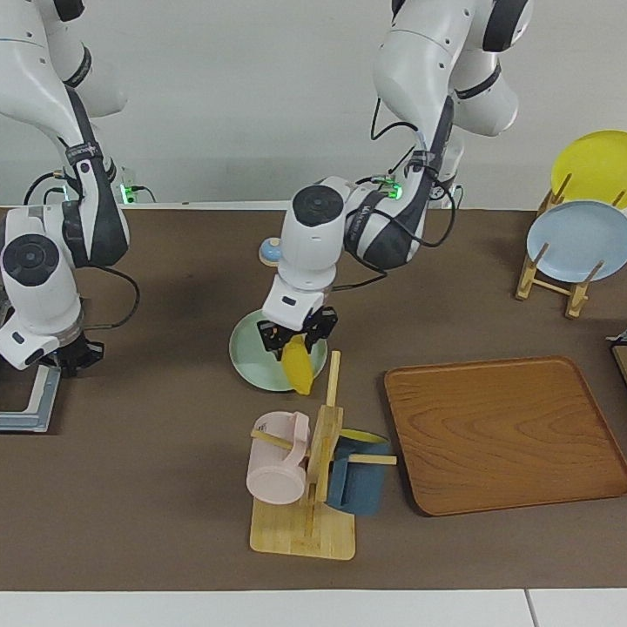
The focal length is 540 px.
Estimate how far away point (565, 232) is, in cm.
106.2
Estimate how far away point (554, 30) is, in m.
1.56
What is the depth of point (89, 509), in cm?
84.8
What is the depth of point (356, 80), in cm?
166.4
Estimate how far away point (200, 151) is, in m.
1.85
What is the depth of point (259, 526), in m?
0.83
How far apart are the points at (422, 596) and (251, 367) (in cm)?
45.5
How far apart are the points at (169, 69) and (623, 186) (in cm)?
123.3
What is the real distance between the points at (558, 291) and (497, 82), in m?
0.44
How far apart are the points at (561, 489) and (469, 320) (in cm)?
34.4
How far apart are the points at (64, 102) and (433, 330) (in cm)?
76.0
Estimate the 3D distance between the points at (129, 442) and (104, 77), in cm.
72.2
